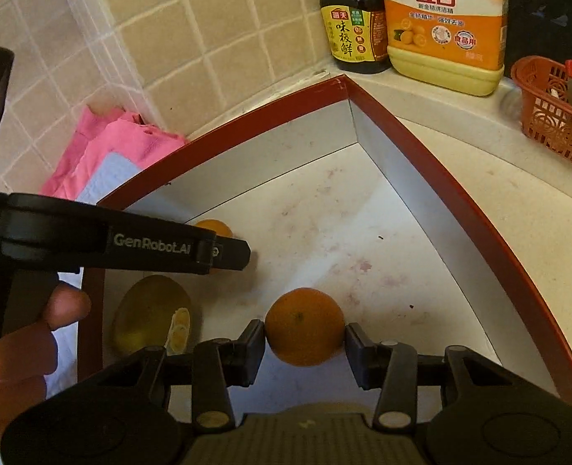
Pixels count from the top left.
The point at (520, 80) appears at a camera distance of 20.0 centimetres.
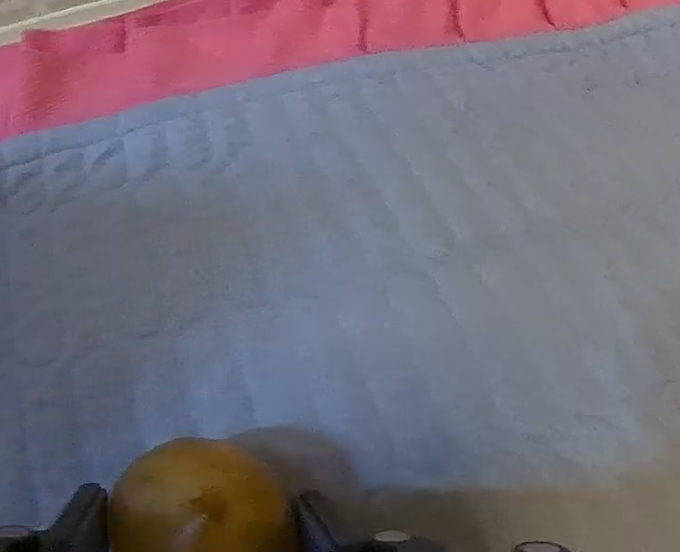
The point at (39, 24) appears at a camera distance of 27.9 centimetres.
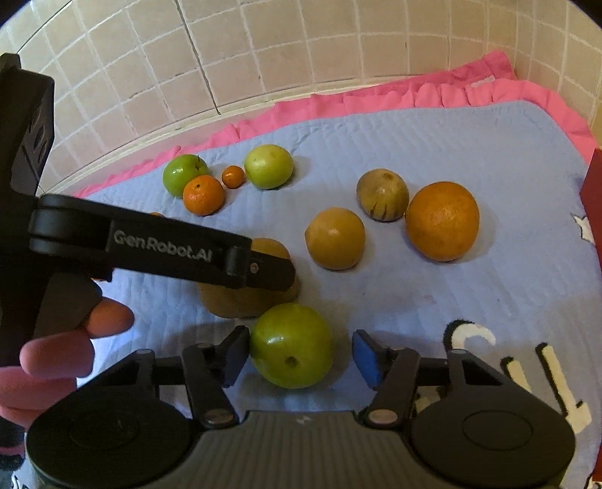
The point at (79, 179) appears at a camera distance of 39.8 centimetres.
